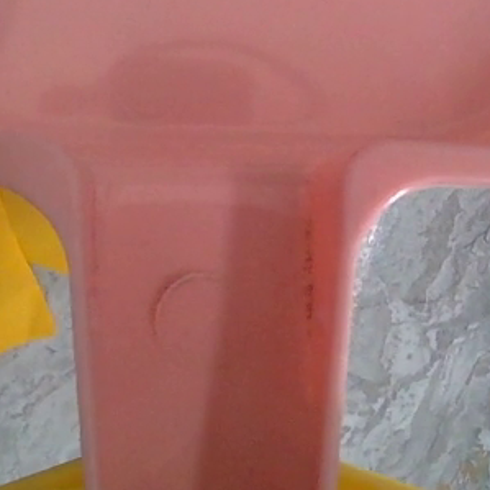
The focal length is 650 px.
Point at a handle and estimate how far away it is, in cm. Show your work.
Location: (213, 284)
Endpoints: (81, 403), (340, 403)
Apparent size = 340 - 81 = 259 px
Actual size ≈ 2.3 cm
Depth = focal length · actual size / apparent size = 650 · 2.3 / 259 = 5.8 cm
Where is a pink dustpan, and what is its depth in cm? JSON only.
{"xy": [210, 54], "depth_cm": 9.2}
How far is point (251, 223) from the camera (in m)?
0.057
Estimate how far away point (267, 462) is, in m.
0.060
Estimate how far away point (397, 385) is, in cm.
20.6
